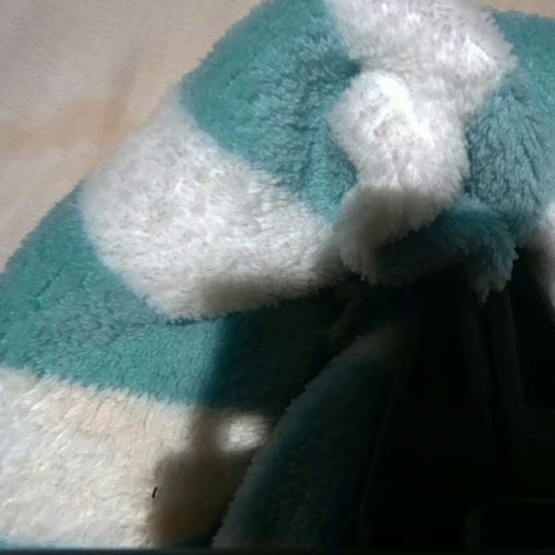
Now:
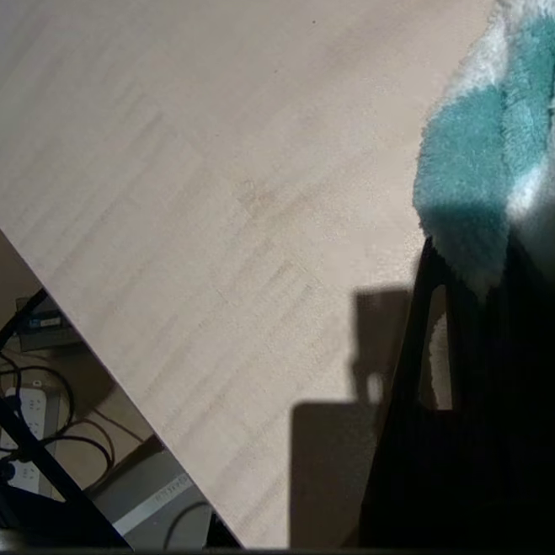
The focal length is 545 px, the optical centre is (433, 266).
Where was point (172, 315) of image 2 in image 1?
out of view
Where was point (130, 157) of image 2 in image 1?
out of view
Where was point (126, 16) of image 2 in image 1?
out of view
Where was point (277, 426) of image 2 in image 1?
out of view
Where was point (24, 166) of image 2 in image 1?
out of view
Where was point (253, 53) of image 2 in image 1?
out of view
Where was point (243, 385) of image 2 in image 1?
out of view
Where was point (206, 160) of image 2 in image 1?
out of view
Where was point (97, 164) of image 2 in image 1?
out of view
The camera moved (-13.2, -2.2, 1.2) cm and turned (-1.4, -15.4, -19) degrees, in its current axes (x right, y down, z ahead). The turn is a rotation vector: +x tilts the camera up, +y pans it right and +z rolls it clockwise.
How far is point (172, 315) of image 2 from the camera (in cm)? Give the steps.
In image 1: out of view, so can't triangulate
Depth ~ 17.5 cm
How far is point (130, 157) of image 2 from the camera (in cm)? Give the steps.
In image 1: out of view, so can't triangulate
Depth ~ 18.2 cm
